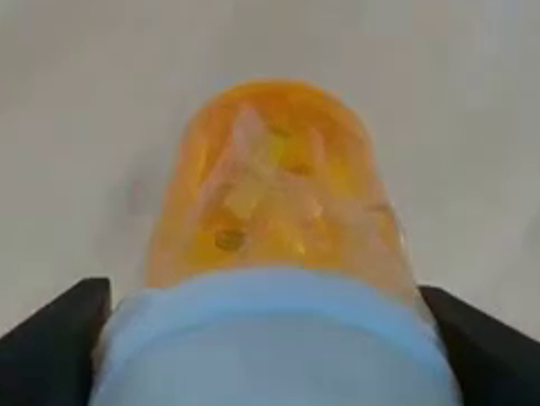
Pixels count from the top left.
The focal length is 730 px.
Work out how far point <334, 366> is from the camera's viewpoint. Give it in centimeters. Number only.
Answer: 8.1
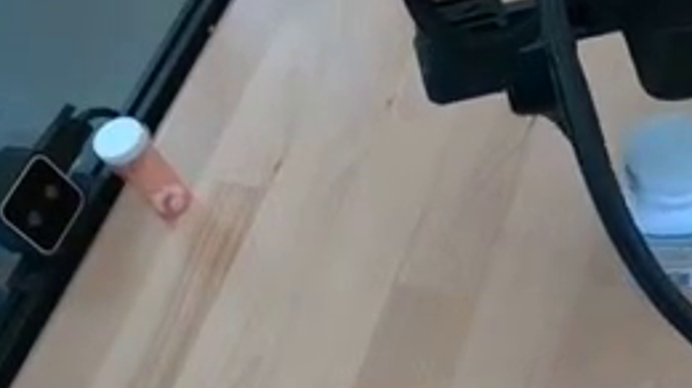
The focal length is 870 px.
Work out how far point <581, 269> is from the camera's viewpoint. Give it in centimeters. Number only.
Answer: 42.2
